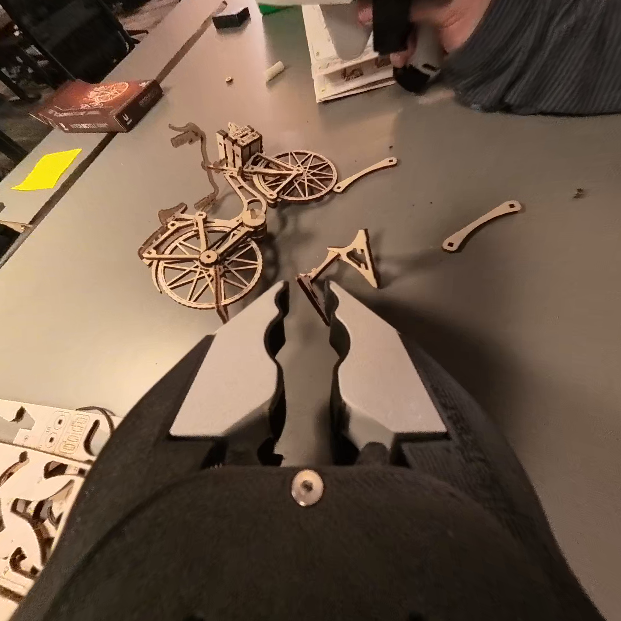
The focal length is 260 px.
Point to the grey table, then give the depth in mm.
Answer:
(84,319), 223 mm

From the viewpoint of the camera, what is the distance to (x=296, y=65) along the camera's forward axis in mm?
329

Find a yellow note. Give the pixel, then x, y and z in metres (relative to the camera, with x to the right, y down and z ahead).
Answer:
(47,169), at (-0.376, -0.201, 0.372)

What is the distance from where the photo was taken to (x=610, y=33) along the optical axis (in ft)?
0.512

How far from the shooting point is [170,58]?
1.469 feet

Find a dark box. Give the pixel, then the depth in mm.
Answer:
(97, 107), 376 mm

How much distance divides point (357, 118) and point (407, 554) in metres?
0.309

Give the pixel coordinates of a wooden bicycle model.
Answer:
[215,235]

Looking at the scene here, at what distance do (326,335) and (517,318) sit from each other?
4.17 inches

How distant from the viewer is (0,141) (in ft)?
5.479

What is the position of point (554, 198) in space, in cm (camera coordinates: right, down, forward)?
(15.7, -7.2, 16.7)

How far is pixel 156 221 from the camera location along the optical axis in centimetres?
25.9

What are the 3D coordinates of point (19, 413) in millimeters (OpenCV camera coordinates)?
(-215, 77, 193)

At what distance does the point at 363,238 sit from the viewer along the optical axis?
152 mm

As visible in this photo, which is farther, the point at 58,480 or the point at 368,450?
the point at 58,480

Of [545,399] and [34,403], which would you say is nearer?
[545,399]

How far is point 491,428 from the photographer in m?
0.065

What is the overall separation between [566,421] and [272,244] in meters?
0.201

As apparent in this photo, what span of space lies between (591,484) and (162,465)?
162 mm

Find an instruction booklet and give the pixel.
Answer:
(349, 67)

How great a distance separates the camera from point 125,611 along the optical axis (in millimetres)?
37

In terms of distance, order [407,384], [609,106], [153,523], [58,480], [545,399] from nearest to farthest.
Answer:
1. [153,523]
2. [407,384]
3. [545,399]
4. [58,480]
5. [609,106]
